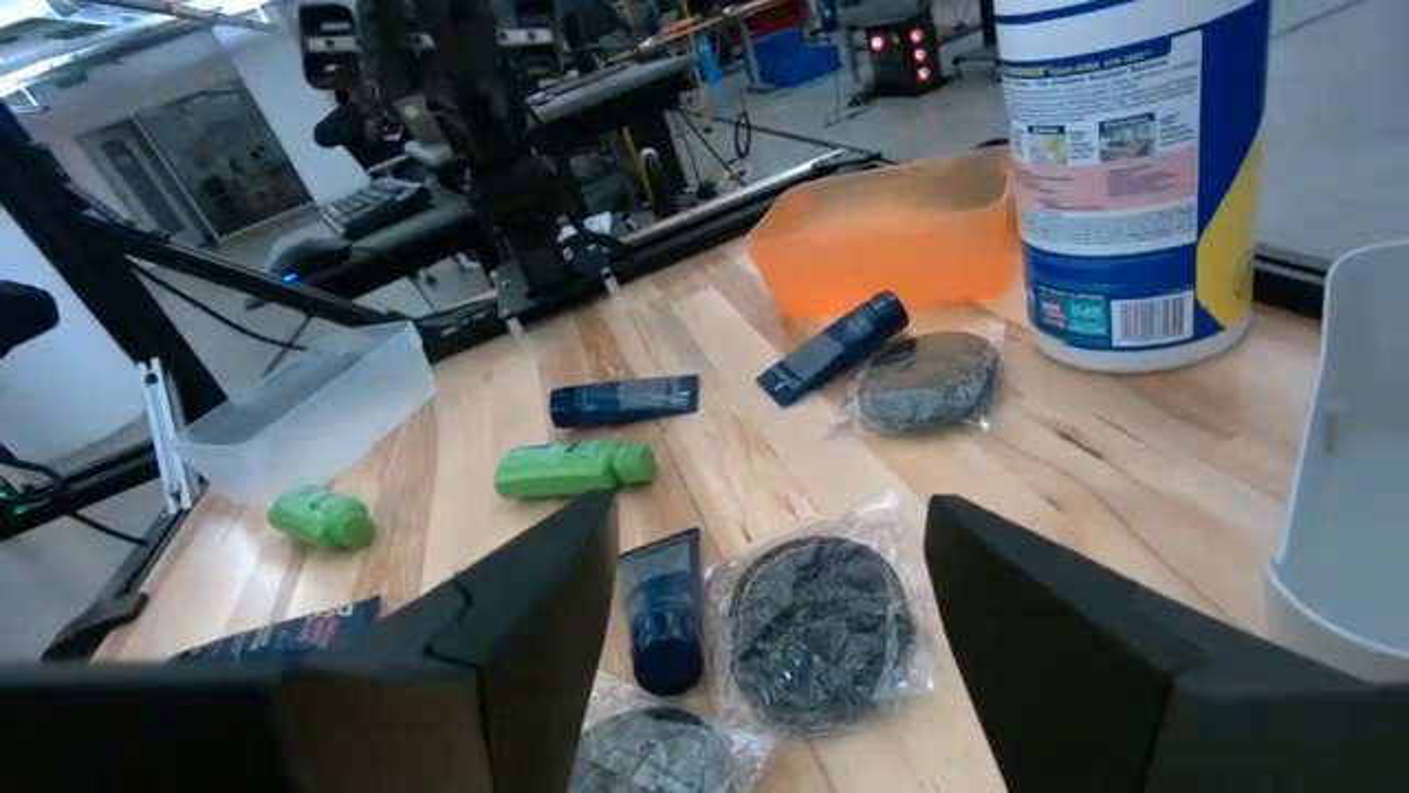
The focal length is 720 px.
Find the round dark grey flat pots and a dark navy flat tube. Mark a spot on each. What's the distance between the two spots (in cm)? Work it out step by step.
Round dark grey flat pots: at (813, 617), depth ≈ 29.4 cm
Dark navy flat tube: at (657, 606), depth ≈ 30.3 cm
Offset across the image ≈ 6.5 cm
Depth offset = 30.3 − 29.4 = 0.9 cm
Total distance = √(offset across the image² + depth offset²) = √(6.5² + 0.9²) = 6.6 cm
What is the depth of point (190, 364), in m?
0.680
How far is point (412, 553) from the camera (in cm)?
44.6
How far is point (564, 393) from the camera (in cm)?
50.9
